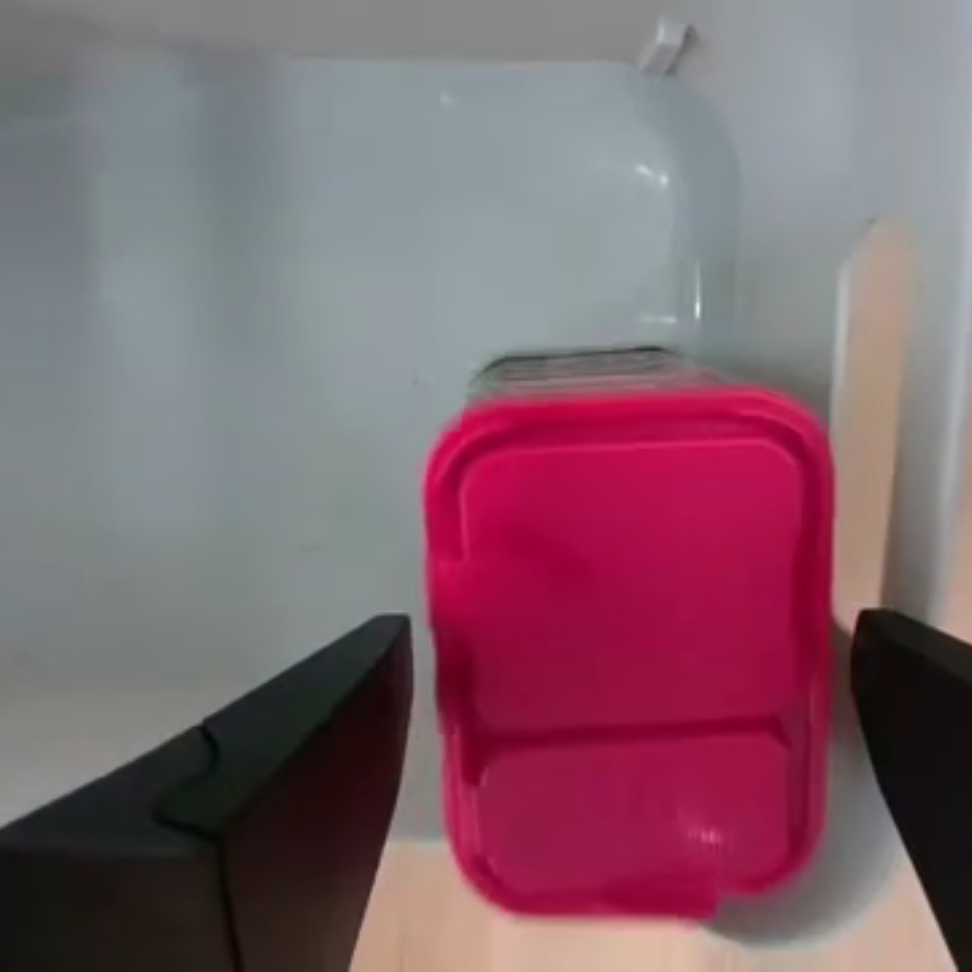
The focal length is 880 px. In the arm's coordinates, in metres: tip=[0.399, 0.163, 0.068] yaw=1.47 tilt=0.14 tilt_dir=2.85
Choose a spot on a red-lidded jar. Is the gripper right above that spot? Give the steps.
Red-lidded jar: at (627, 635)
Where the gripper would land: (636, 646)
Error right in the image ≈ -0.002 m
Error up in the image ≈ 0.005 m
Image right, in the arm's axes = (cos(yaw), sin(yaw)) = (cos(1.47), sin(1.47)) = (0.101, 0.995)
Image up, in the arm's axes = (-sin(yaw), cos(yaw)) = (-0.995, 0.101)
Move = error right × image right + error up × image up = -0.002 × (0.101, 0.995) + 0.005 × (-0.995, 0.101) = (-0.005, -0.001) m
New position = tip + move = (0.399, 0.163) + (-0.005, -0.001) = (0.394, 0.162) m
Length of the move = √((-0.005)² + (-0.001)²) = 0.005 m
Lined up (within 0.02 m)? 0.005 < 0.02, so yes
